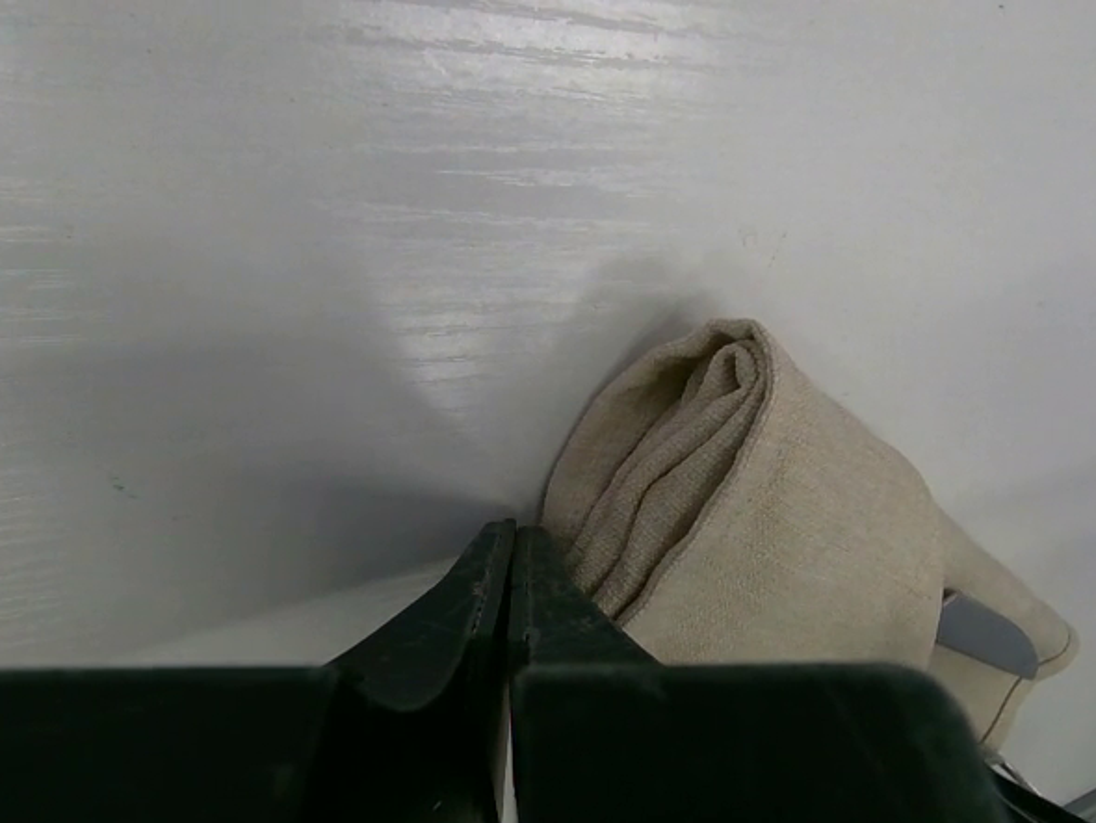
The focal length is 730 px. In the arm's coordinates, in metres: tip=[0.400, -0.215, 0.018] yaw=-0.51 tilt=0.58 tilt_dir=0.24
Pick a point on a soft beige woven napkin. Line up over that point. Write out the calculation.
Soft beige woven napkin: at (730, 515)
Where the gripper would land: (511, 530)
Offset right in the picture ≈ 0.032 m
Offset up in the picture ≈ 0.012 m
Picture right, in the arm's axes = (cos(yaw), sin(yaw)) = (cos(-0.51), sin(-0.51)) = (0.873, -0.488)
Picture up, in the arm's axes = (-sin(yaw), cos(yaw)) = (0.488, 0.873)
Move = offset right × picture right + offset up × picture up = 0.032 × (0.873, -0.488) + 0.012 × (0.488, 0.873) = (0.034, -0.005) m
New position = tip + move = (0.400, -0.215) + (0.034, -0.005) = (0.434, -0.220) m
Length of the move = √(0.034² + (-0.005)²) = 0.034 m
Lined up already (within 0.02 m)? 0.034 ≥ 0.02, so no
